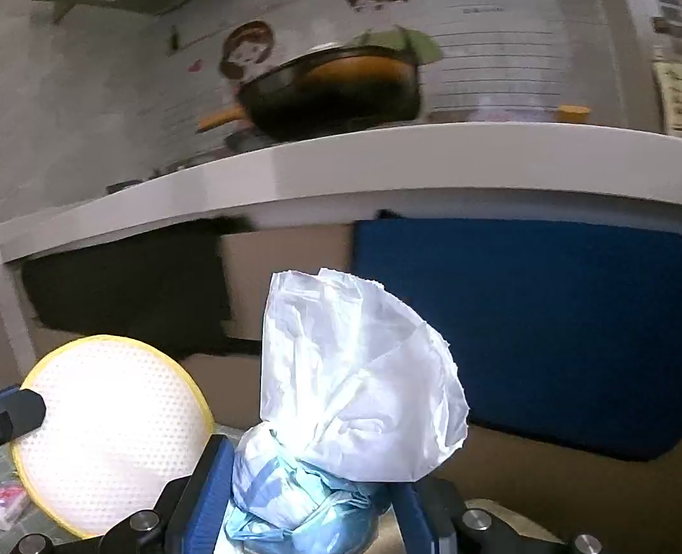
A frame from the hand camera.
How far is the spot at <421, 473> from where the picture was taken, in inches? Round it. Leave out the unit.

3

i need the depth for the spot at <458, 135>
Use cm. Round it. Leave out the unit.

28

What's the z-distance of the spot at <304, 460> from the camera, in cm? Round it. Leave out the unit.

10

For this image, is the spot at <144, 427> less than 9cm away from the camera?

no

